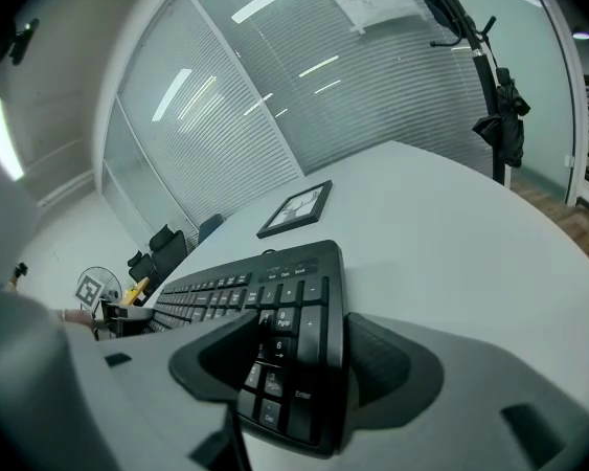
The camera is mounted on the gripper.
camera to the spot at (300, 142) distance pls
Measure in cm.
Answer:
69.4 cm
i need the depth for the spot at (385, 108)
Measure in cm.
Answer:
48.6 cm
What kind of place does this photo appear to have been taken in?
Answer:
It appears to be an office with glass partition walls.
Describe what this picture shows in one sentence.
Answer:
A gripper's two jaws are around the number-pad end of a black keyboard on a white table, with a dark-framed picture lying beyond it and glass partitions in the background.
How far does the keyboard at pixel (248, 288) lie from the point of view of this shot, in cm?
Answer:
13.0 cm
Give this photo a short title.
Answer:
Gripper Grasping a Black Keyboard
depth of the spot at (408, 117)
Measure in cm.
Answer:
47.2 cm
